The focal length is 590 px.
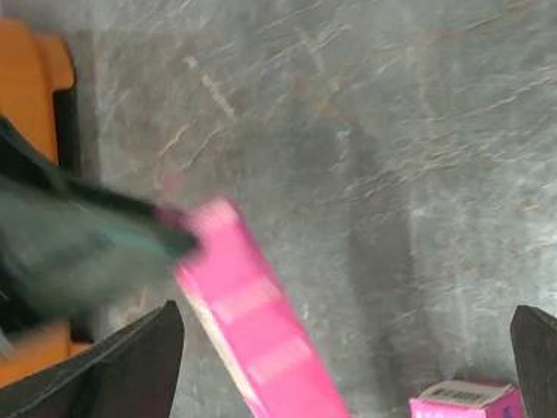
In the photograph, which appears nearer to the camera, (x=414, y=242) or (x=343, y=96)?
(x=414, y=242)

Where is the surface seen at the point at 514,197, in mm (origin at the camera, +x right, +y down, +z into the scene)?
(101, -5, 242)

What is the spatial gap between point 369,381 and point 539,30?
0.641 ft

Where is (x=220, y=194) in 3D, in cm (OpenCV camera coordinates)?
(-3.7, -0.9, 40.2)

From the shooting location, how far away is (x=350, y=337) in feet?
1.059

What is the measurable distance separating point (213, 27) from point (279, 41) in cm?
6.6

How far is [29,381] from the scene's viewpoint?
10.1cm

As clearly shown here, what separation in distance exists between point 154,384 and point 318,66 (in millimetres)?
229

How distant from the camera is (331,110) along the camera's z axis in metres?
0.318

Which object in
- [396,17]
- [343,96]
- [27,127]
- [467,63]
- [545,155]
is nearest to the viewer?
[545,155]

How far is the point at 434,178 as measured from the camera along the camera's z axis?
272 mm

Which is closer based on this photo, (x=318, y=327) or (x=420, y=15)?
(x=420, y=15)

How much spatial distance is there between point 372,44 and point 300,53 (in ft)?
0.171

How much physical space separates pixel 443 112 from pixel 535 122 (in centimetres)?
4.5

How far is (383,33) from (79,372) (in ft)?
0.764

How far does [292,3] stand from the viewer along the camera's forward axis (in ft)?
1.095

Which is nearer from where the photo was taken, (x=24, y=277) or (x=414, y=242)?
(x=24, y=277)

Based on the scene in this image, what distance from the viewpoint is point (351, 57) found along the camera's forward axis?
0.304 metres

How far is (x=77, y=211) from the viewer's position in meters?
0.242

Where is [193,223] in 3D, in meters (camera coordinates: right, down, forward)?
(-0.036, 0.006, 0.259)

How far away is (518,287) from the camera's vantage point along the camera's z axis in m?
0.243

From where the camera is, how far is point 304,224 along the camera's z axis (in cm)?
34.2

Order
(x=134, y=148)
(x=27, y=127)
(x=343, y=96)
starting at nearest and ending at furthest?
1. (x=343, y=96)
2. (x=134, y=148)
3. (x=27, y=127)
